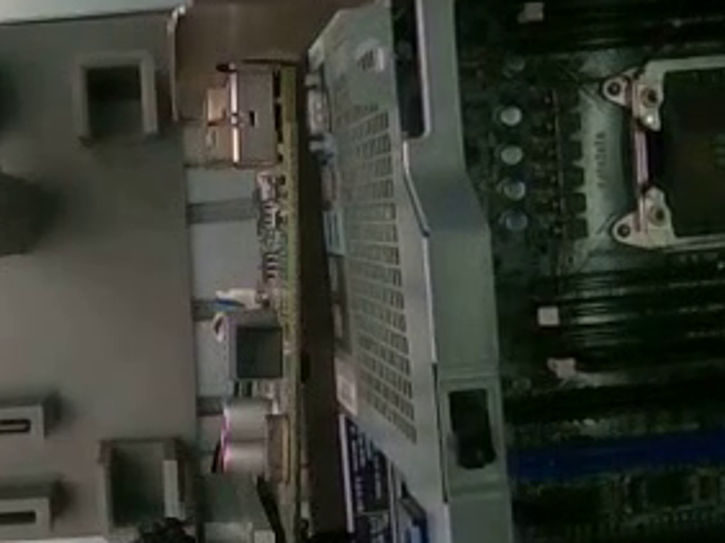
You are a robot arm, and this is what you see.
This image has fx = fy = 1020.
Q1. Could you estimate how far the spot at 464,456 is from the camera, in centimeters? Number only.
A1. 25.8

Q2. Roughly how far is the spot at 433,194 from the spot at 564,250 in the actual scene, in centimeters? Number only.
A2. 16.7

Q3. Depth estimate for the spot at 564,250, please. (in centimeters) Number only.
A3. 41.7

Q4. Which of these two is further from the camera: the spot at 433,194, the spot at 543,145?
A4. spot at 543,145

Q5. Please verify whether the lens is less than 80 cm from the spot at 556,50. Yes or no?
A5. Yes.

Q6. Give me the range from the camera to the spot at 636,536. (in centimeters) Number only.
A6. 43.0

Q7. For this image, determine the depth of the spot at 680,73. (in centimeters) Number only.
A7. 42.1

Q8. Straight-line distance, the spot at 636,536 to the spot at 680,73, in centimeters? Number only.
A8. 18.5

